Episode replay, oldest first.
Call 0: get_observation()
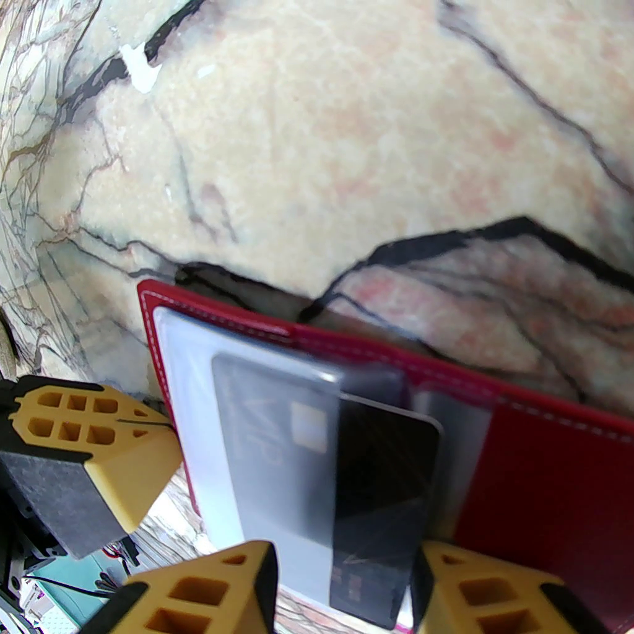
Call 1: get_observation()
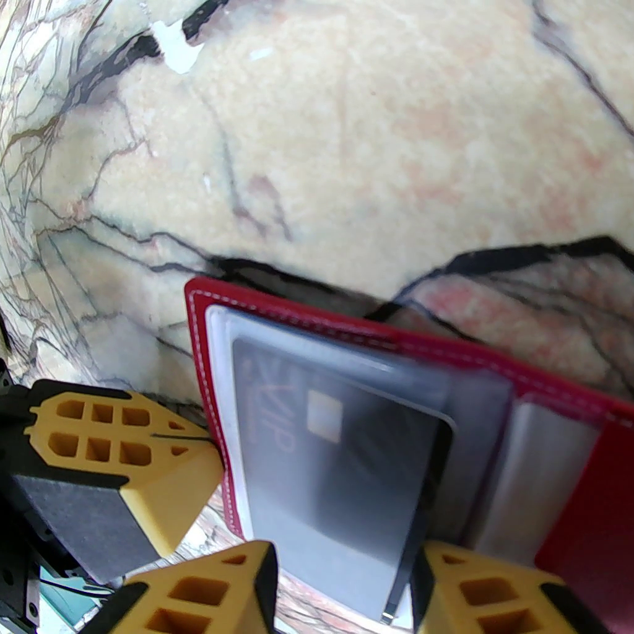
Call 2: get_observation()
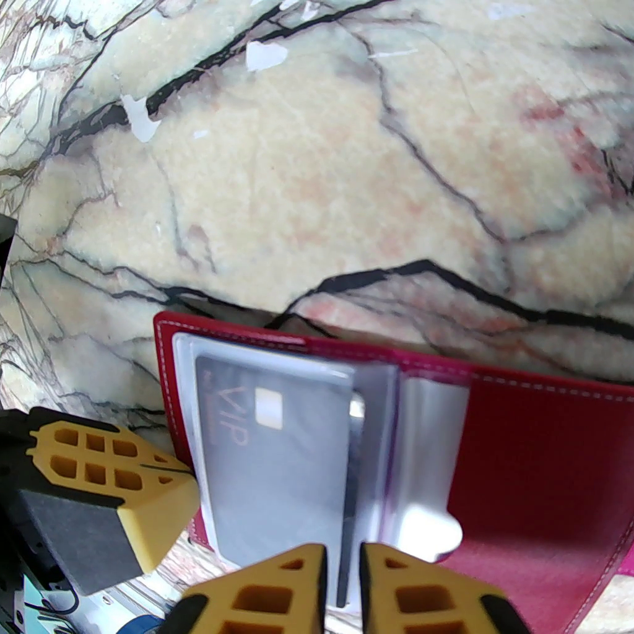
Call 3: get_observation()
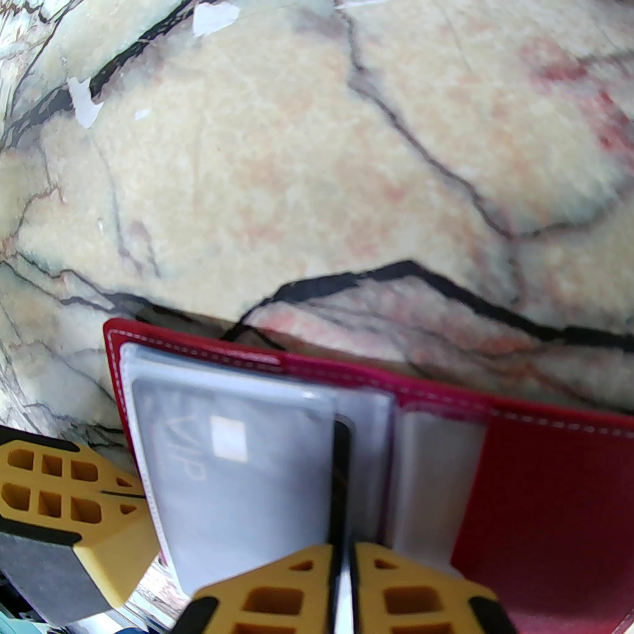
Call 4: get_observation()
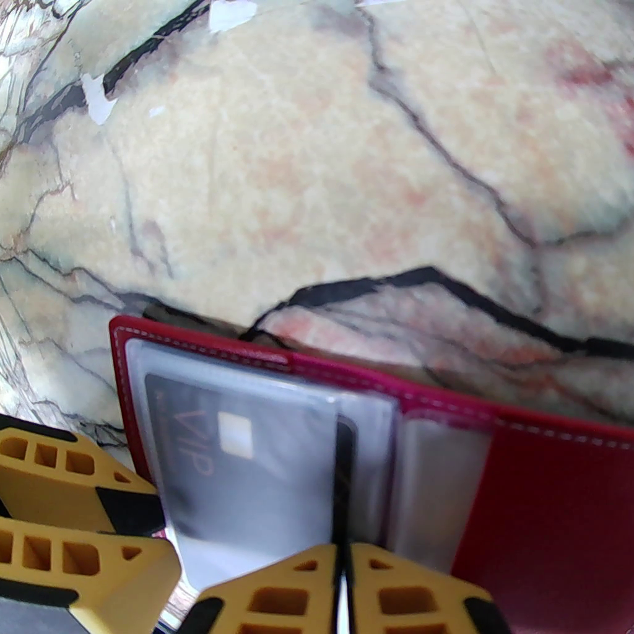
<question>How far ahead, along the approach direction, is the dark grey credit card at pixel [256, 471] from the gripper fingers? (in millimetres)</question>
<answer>6</answer>
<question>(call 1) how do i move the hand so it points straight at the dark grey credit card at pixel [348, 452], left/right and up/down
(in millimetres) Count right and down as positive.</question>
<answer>(-2, -21)</answer>
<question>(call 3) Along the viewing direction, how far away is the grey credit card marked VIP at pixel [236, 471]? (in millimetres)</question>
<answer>90</answer>
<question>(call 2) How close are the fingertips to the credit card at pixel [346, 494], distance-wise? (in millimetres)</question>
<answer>16</answer>
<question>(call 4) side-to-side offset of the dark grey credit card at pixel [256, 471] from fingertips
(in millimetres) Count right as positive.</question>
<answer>-23</answer>
